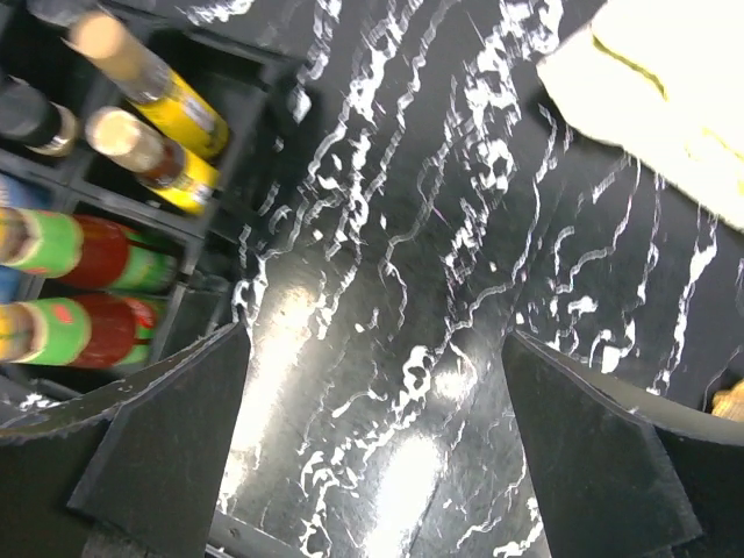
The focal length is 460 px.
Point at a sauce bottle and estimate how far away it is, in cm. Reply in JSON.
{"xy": [88, 252], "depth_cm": 29.7}
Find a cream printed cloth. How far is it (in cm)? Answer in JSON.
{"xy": [646, 80], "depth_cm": 35.4}
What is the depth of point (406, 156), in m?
0.406
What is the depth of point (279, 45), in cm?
42.7
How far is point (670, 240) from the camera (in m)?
0.378
